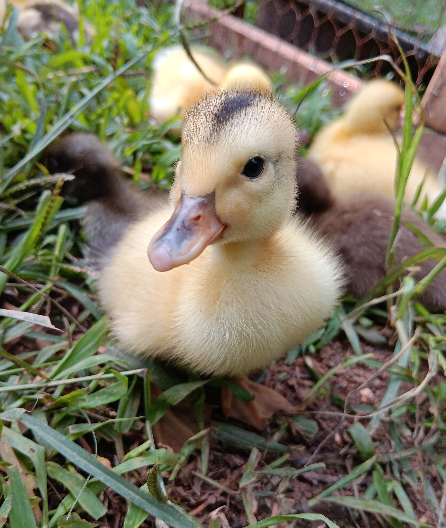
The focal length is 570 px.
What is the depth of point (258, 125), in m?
0.174
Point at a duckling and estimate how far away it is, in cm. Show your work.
Position in the image: (224, 254)
Edge pixels: (224, 410), (245, 93)
Apparent span = sqrt((245 - 224)^2 + (410 - 93)^2) = 318 px
Real span: about 10.9 cm
Distance = focal length * real span / apparent span = 570 * 10.9 / 318 = 19.5 cm
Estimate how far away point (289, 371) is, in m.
0.254
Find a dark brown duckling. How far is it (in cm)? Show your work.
Position in the image: (98, 189)
Edge pixels: (65, 135), (125, 230)
Apparent span = sqrt((125 - 65)^2 + (230 - 135)^2) = 112 px
Real span: about 5.6 cm
Distance = focal length * real span / apparent span = 570 * 5.6 / 112 = 28.5 cm
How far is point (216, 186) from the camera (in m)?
0.172
